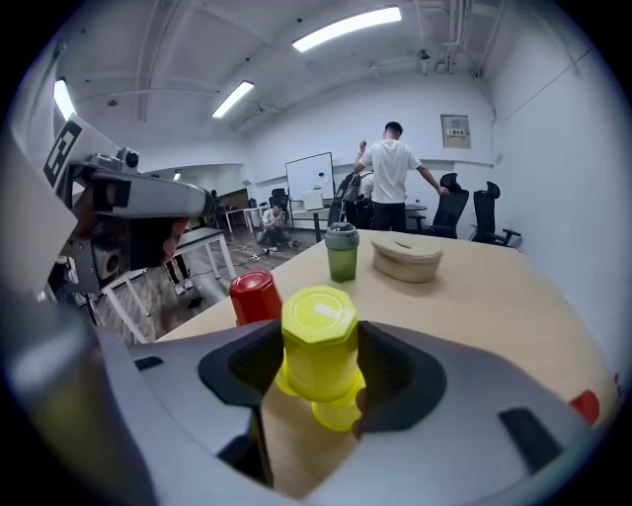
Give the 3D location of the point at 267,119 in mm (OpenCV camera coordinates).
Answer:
(-1447, -3432, 3058)

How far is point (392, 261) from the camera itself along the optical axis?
1.244 ft

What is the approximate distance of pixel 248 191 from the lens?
4.460m

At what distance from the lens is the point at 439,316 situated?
240 millimetres

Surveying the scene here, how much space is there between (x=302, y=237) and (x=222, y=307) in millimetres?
3015

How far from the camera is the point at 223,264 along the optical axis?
2339mm

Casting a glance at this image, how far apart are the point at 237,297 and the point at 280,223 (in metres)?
2.788

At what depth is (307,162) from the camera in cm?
279.1

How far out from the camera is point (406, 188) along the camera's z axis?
207.8 cm

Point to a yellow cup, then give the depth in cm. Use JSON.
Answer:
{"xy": [318, 341], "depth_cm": 7.7}

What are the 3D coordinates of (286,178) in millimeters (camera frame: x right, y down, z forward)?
(-873, -1762, 3456)

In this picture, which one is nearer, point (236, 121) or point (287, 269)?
point (287, 269)

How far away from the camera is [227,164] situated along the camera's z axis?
11.303ft

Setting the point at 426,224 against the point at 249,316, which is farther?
the point at 426,224

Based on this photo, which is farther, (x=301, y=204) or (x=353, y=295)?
(x=301, y=204)

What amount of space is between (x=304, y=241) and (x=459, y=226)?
283.0 centimetres

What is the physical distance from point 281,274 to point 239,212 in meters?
5.801

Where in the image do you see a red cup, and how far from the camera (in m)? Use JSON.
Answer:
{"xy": [255, 295], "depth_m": 0.129}

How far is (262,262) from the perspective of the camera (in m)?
2.315
